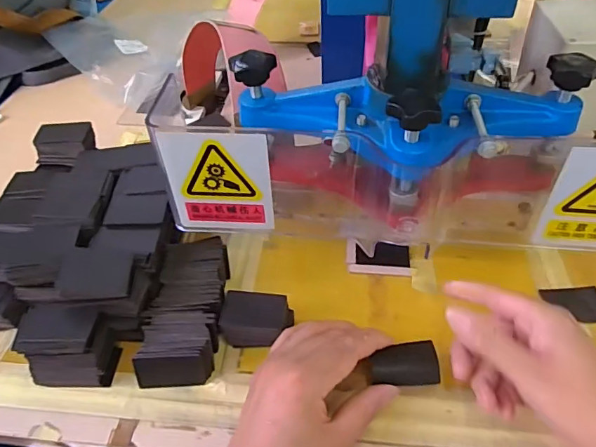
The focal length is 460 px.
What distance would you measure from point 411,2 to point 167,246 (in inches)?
12.78

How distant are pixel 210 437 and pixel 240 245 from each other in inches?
7.42

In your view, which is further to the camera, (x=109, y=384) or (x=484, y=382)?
(x=109, y=384)

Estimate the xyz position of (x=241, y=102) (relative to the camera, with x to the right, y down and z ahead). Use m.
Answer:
(-0.046, -0.102, 0.375)

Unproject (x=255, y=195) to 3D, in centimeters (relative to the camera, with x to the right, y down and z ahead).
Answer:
(-3.3, -2.4, 36.5)

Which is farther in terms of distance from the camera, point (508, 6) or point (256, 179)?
point (256, 179)

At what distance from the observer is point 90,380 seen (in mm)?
401

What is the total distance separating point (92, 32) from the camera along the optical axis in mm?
830

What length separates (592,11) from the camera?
1.418ft

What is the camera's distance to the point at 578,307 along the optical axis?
0.435m

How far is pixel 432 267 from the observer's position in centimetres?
46.8

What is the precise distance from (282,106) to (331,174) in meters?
0.074

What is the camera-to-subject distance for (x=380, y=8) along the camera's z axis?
11.47 inches

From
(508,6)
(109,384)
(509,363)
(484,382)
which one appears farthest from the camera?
(109,384)

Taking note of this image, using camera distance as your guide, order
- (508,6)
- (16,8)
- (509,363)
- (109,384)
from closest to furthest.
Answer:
1. (508,6)
2. (509,363)
3. (109,384)
4. (16,8)

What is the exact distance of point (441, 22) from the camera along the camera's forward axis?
0.952 feet

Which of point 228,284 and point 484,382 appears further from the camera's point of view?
point 228,284

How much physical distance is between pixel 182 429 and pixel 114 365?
3.40 inches

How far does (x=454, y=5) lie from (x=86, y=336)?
371mm

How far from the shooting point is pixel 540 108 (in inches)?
13.64

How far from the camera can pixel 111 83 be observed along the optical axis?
29.37 inches

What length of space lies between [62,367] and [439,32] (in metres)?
0.389

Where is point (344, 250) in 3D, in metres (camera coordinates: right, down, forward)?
(0.048, 0.025, 0.484)
